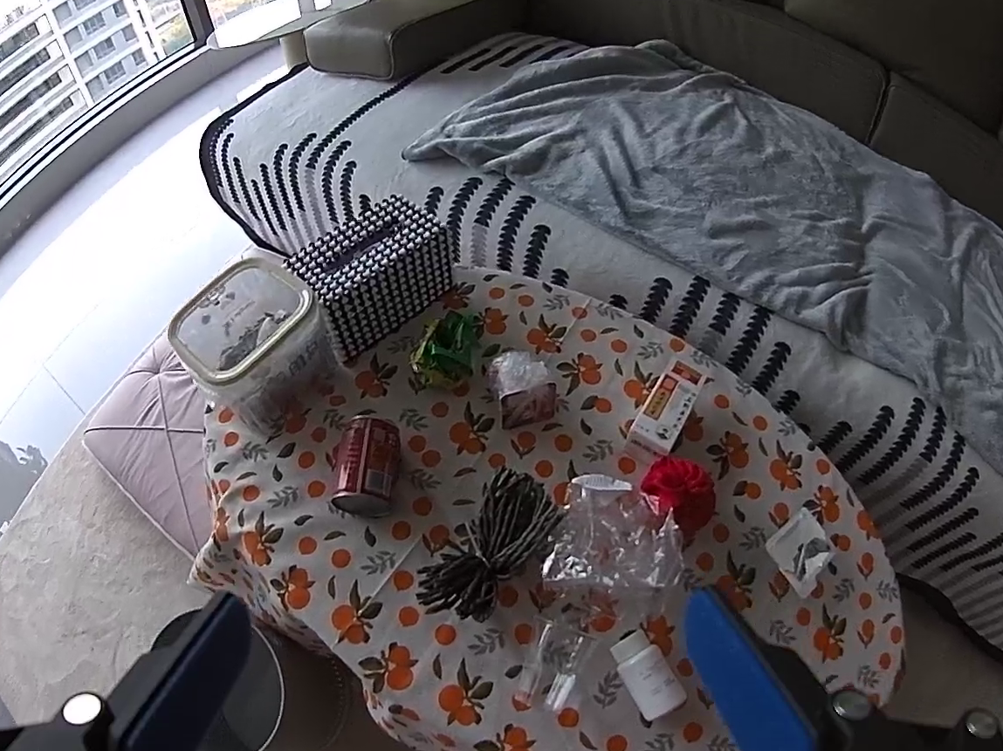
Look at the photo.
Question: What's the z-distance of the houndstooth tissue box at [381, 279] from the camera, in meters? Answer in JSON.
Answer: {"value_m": 0.590}

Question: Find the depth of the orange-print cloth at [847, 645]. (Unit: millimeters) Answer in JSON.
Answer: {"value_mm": 456}

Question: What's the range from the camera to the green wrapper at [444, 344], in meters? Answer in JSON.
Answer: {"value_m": 0.611}

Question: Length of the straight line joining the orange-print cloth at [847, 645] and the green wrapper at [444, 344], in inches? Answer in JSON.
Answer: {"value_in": 23.0}

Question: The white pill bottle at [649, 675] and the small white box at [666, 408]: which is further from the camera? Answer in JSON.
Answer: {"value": "small white box"}

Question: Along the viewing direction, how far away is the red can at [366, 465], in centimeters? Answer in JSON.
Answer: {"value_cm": 52.1}

